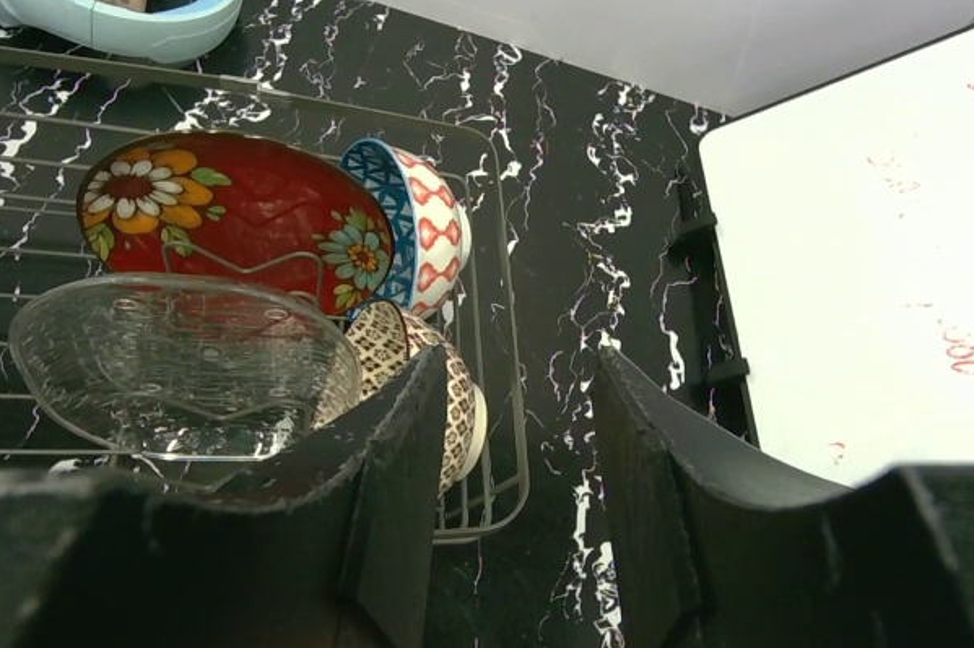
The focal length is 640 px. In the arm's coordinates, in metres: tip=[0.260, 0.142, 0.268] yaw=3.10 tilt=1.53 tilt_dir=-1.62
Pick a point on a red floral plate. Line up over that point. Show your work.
Red floral plate: pixel (241, 198)
Where the gripper would land: (404, 593)
Gap right in the image ≈ -0.110 m
Gap up in the image ≈ 0.146 m
Image right, in the arm's axes = (cos(yaw), sin(yaw)) = (cos(3.10), sin(3.10)) = (-0.999, 0.042)
Image up, in the arm's axes = (-sin(yaw), cos(yaw)) = (-0.042, -0.999)
Move = gap right · image right + gap up · image up = -0.110 · (-0.999, 0.042) + 0.146 · (-0.042, -0.999) = (0.104, -0.150) m
Goal = tip + move = (0.260, 0.142) + (0.104, -0.150) = (0.364, -0.008) m
Distance to move = √(0.104² + (-0.150)²) = 0.183 m
Lined up before the move (within 0.02 m)? 0.183 ≥ 0.02, so no
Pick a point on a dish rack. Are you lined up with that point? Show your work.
Dish rack: pixel (46, 153)
Where the gripper would land: (404, 593)
Gap right in the image ≈ -0.279 m
Gap up in the image ≈ 0.260 m
Image right, in the arm's axes = (cos(yaw), sin(yaw)) = (cos(3.10), sin(3.10)) = (-0.999, 0.042)
Image up, in the arm's axes = (-sin(yaw), cos(yaw)) = (-0.042, -0.999)
Move = gap right · image right + gap up · image up = -0.279 · (-0.999, 0.042) + 0.260 · (-0.042, -0.999) = (0.268, -0.271) m
Goal = tip + move = (0.260, 0.142) + (0.268, -0.271) = (0.528, -0.129) m
Distance to move = √(0.268² + (-0.271)²) = 0.381 m
Lined up (within 0.02 m)? 0.381 ≥ 0.02, so no
